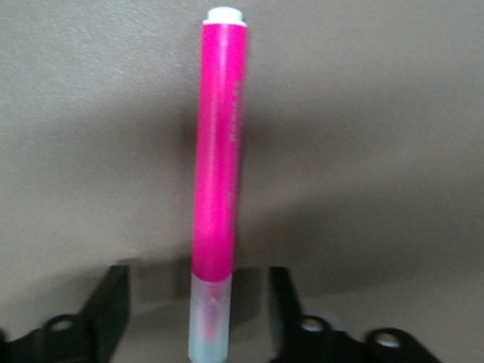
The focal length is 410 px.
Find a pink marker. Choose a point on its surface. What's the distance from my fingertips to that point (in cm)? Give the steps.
Where the fingertips would meet: pixel (198, 287), depth ≈ 16.4 cm
Pink marker: pixel (224, 31), depth ≈ 12.5 cm
Ahead = object depth − fingertip depth = 12.5 − 16.4 = -3.9 cm
Right of the fingertips ≈ 1.0 cm
Down from the fingertips ≈ -9.4 cm
Straight-line distance = √(ahead² + right² + down²) = √((-3.9)² + 1.0² + (-9.4)²) = 10.2 cm
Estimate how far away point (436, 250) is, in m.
0.156
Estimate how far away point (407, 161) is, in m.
0.149
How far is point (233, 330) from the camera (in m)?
0.158
